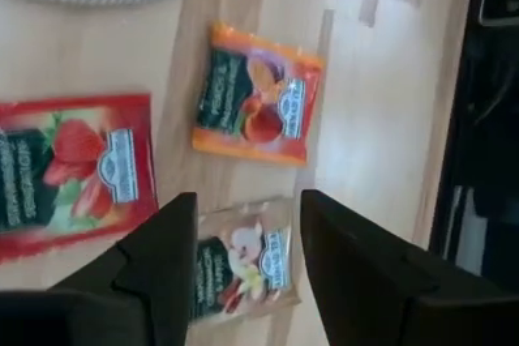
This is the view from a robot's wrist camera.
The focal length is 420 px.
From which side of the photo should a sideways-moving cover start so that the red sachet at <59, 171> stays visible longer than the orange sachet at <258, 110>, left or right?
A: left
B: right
B
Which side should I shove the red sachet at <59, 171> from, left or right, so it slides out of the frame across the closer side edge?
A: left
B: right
B
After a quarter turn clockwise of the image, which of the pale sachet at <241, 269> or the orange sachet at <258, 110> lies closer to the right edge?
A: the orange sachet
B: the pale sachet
A
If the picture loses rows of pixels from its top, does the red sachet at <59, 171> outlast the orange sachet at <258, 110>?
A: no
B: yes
B
